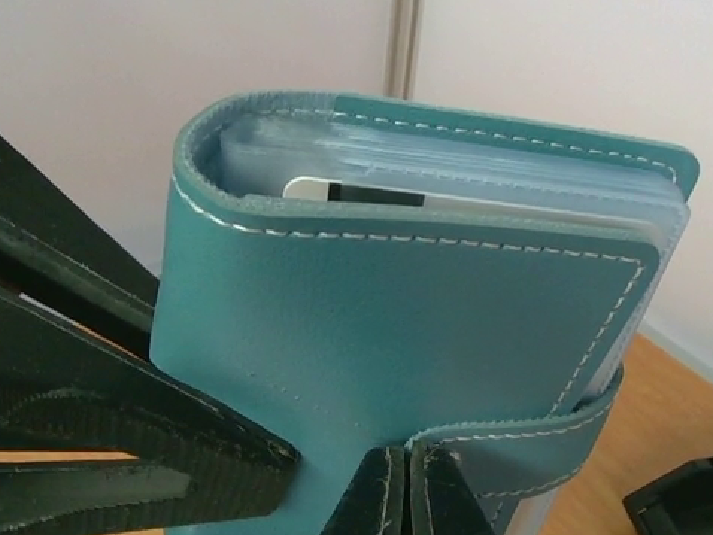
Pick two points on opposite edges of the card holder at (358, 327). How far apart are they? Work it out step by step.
Real span ≈ 7.5 cm
Edges: (152, 349), (611, 403)
Span in pixels = √((611 - 152)² + (403 - 349)²) = 462 px
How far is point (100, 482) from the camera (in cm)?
9.8
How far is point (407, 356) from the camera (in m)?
0.085
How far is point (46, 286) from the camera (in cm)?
9.2
